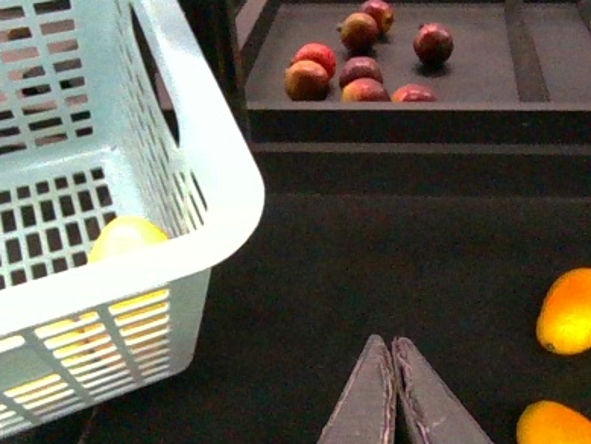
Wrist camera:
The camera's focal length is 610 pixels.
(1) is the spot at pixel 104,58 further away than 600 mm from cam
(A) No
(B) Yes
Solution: (A)
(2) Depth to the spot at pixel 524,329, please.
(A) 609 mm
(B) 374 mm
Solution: (A)
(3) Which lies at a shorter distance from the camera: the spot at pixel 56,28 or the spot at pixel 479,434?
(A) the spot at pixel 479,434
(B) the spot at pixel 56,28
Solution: (A)
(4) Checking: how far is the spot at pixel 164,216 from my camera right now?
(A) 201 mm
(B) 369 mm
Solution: (B)
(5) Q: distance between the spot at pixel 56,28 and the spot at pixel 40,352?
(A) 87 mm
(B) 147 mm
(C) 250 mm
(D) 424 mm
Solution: (C)
